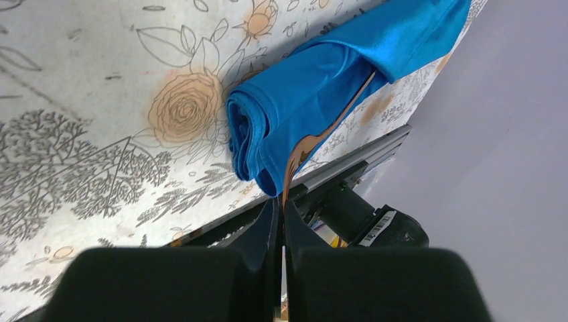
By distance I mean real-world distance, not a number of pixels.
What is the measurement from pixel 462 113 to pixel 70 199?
626mm

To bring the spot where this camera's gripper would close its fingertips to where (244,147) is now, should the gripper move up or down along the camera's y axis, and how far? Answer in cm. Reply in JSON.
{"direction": "up", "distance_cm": 2.8}

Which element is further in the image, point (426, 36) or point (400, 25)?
point (426, 36)

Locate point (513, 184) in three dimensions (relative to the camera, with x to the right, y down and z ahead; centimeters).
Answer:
(43.2, 3.9, 53.9)

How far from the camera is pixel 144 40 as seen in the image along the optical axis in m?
0.104

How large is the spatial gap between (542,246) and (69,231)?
2.381 ft

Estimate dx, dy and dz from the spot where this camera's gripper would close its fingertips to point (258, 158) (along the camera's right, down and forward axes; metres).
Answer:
(-0.015, -0.022, 0.037)

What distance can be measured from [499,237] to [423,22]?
0.550 meters

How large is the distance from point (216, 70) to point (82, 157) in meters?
0.068

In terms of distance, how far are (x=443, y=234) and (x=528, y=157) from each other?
0.236 metres

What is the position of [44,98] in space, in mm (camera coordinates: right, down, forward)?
(-78, -21, 92)

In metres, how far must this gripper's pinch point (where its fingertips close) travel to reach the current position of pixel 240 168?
0.048

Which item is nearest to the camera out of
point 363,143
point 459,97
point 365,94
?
point 365,94

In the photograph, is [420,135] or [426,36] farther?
[420,135]

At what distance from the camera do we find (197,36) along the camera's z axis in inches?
4.64

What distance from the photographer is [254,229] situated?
0.098m

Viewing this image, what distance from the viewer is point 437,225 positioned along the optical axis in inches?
25.92

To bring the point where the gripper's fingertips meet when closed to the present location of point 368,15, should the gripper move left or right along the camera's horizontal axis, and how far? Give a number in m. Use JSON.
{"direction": "right", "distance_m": 0.057}

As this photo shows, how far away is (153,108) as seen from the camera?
0.406 ft

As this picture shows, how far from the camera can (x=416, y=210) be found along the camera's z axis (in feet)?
2.228

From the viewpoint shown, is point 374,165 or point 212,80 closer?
point 212,80

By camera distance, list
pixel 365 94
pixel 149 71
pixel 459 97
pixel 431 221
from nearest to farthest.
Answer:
pixel 149 71
pixel 365 94
pixel 459 97
pixel 431 221

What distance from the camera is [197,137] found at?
6.12 inches

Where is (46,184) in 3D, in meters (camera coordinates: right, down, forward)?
(-0.092, 0.008, 0.110)

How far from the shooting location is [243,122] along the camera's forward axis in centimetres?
16.3

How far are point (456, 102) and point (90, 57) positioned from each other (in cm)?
61.6

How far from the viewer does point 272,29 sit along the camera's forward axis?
14.6cm
